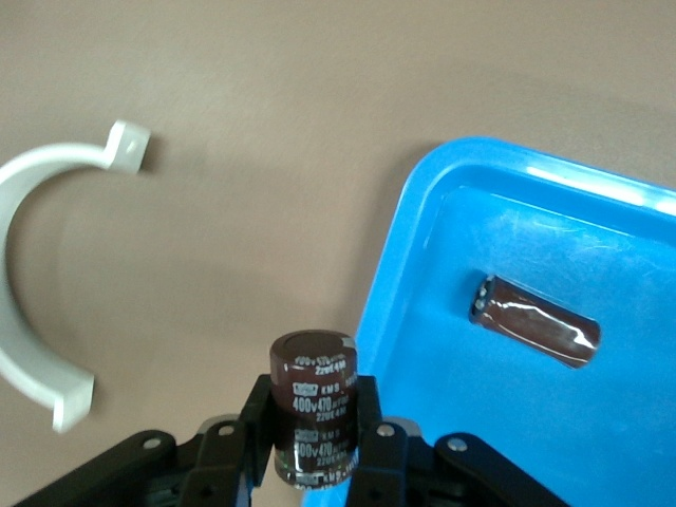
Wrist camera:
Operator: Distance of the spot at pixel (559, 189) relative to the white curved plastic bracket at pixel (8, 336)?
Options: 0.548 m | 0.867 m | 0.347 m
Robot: 0.347 m
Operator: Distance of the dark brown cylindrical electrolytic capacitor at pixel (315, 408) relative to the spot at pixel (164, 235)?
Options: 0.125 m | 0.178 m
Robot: 0.178 m
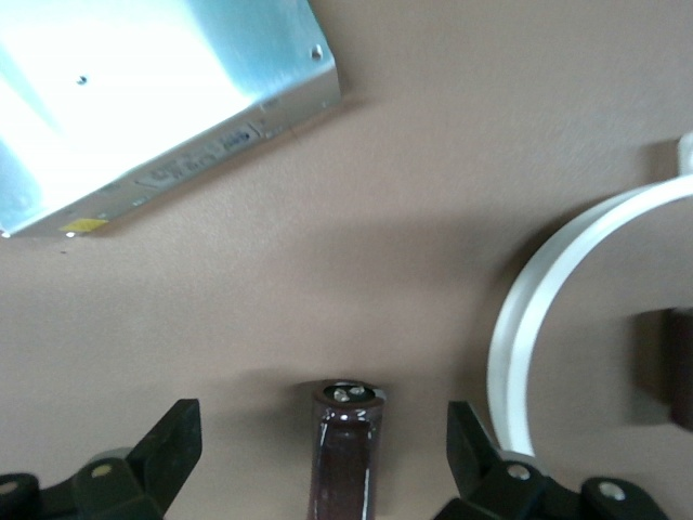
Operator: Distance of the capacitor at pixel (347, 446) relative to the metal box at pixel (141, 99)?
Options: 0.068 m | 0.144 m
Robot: 0.144 m
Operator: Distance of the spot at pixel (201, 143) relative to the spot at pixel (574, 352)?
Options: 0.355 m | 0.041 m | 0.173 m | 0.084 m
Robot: 0.173 m
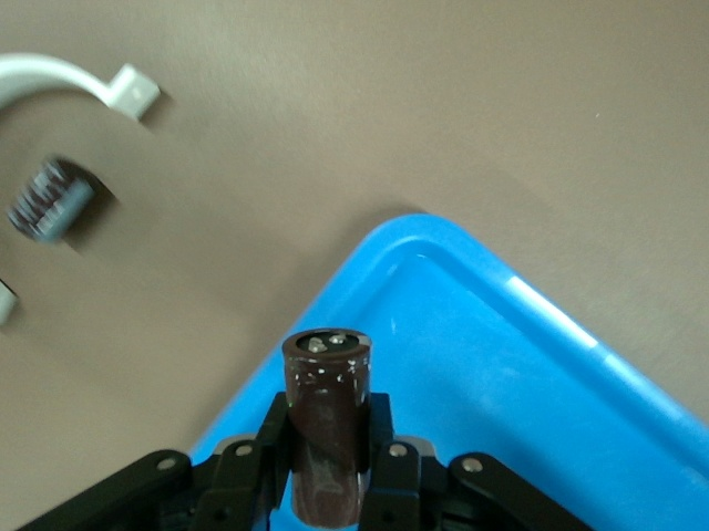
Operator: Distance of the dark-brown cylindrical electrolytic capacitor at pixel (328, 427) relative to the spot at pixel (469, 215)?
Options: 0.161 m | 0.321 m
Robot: 0.161 m
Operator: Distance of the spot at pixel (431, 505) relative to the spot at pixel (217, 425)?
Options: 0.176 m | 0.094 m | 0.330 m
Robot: 0.176 m
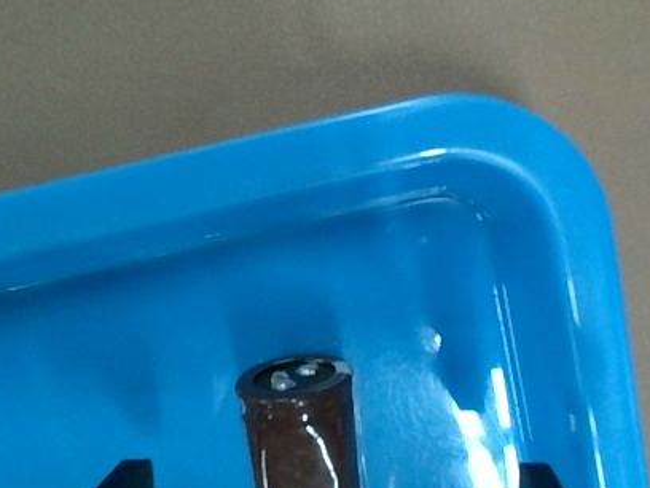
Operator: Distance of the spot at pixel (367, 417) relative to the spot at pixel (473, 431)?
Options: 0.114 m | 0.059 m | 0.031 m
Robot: 0.031 m
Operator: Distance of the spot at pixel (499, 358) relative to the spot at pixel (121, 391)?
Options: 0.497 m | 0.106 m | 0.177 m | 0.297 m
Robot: 0.106 m
